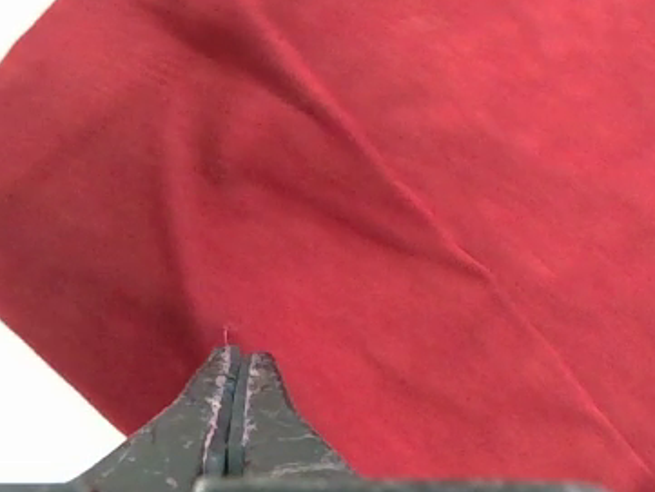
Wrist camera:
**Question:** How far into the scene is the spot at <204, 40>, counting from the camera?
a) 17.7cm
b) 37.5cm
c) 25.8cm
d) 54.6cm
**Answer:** a) 17.7cm

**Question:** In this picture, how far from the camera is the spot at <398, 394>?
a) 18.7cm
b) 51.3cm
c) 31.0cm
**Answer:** a) 18.7cm

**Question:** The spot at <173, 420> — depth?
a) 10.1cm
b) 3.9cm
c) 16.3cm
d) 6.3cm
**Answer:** a) 10.1cm

